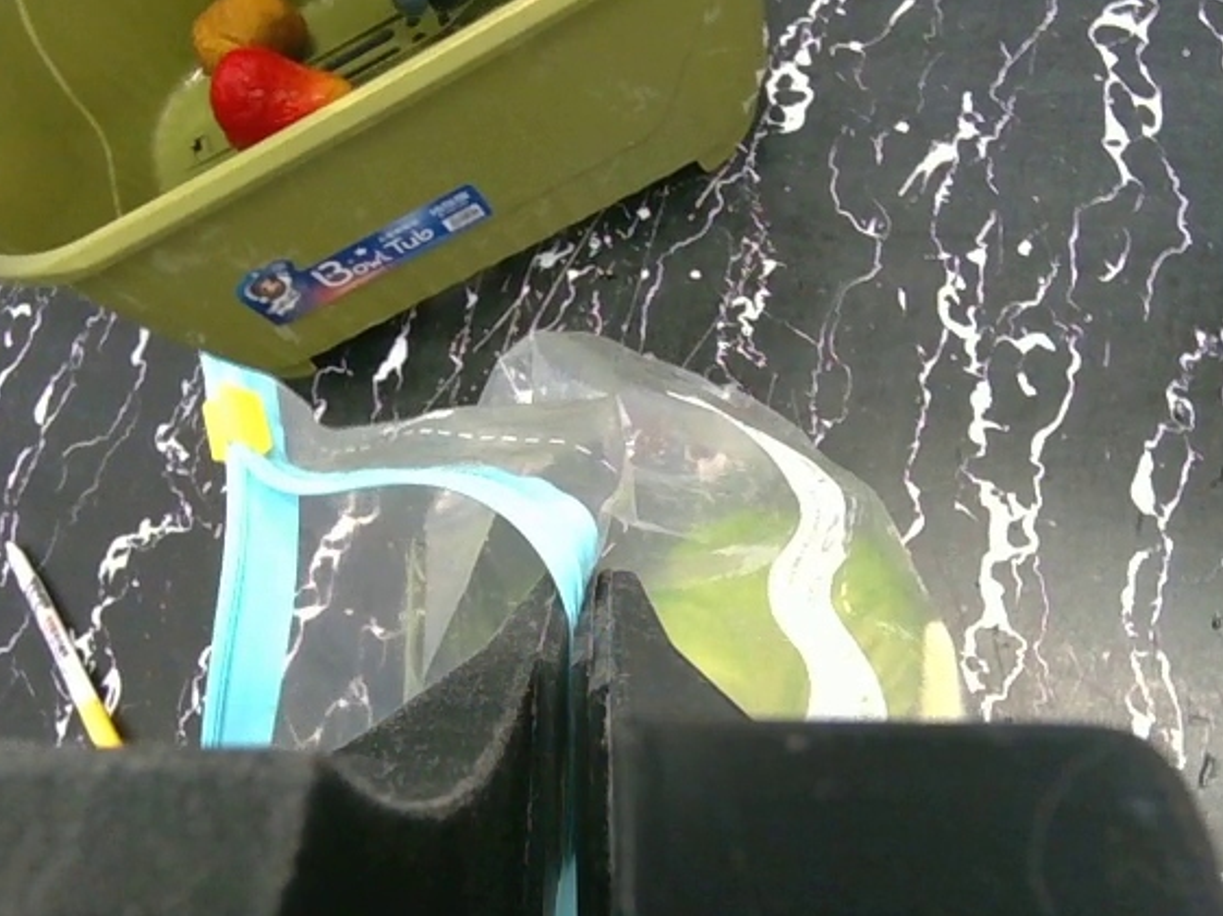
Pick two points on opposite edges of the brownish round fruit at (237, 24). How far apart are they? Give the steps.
True size ≈ 6.3 cm
Opposite edges: (193, 31), (301, 15)
Size in pixels = sqrt((301 - 193)^2 + (31 - 15)^2) = 109 px
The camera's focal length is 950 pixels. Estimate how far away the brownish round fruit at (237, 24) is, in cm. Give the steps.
Distance = focal length * true size / size in pixels = 950 * 6.3 / 109 = 54.9 cm
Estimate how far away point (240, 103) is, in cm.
49.9
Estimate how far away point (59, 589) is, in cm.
52.8
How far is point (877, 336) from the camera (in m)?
0.439
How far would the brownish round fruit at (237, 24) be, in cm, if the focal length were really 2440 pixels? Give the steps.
Distance = focal length * true size / size in pixels = 2440 * 6.3 / 109 = 141.0 cm
